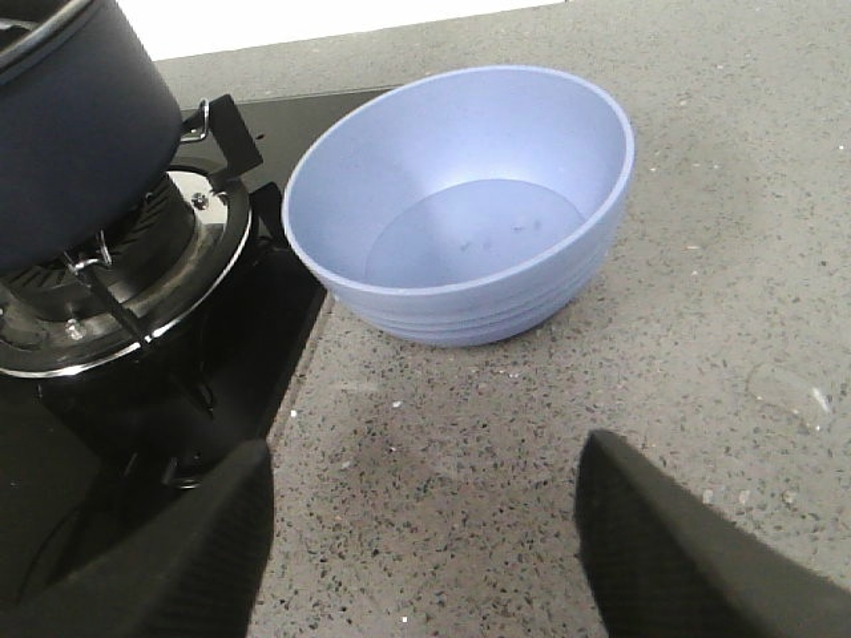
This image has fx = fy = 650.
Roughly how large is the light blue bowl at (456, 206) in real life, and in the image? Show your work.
True span ≈ 14.1 cm
Edge pixels: (283, 206), (622, 206)
Apparent span = 622 − 283 = 339 px
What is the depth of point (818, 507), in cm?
22.2
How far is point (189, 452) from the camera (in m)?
0.30
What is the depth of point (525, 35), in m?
0.49
